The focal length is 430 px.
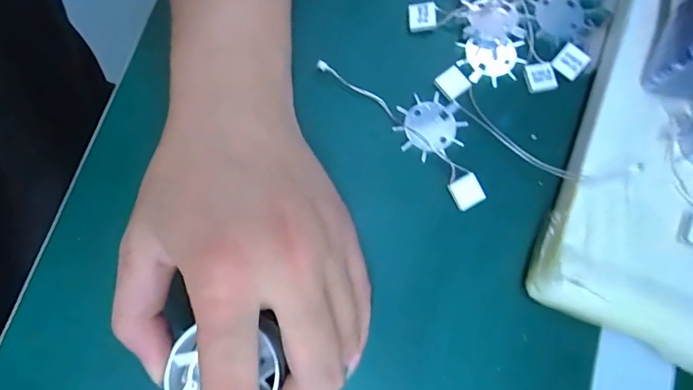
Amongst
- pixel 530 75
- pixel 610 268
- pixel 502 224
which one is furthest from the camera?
pixel 530 75

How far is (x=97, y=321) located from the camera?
0.763ft

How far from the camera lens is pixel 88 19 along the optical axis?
354mm

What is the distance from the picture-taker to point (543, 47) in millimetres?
255

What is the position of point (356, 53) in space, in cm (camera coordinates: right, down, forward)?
(0.6, -8.3, 24.9)

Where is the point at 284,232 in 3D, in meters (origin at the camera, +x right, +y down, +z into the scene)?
(-0.025, 0.015, 0.171)

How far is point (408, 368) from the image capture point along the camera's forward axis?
0.25 m

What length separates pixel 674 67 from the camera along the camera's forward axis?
0.683 feet

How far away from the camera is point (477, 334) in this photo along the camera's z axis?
0.24 meters

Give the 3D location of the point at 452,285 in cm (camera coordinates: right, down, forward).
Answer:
(6.0, 5.1, 24.1)

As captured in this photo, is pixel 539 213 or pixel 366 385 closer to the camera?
pixel 539 213

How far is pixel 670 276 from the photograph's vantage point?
0.670 feet

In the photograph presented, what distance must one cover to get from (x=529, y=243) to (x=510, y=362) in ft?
0.22

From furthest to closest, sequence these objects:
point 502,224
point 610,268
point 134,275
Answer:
point 502,224 → point 610,268 → point 134,275

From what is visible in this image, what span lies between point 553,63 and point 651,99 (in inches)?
2.13

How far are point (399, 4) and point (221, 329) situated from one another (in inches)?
8.44

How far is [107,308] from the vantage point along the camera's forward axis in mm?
233

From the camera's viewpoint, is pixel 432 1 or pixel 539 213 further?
pixel 432 1

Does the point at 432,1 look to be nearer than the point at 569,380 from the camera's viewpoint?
No

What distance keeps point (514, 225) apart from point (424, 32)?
126 millimetres

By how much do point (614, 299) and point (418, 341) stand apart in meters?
0.10

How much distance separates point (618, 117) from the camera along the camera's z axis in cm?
23.0

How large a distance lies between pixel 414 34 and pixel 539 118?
0.294 feet
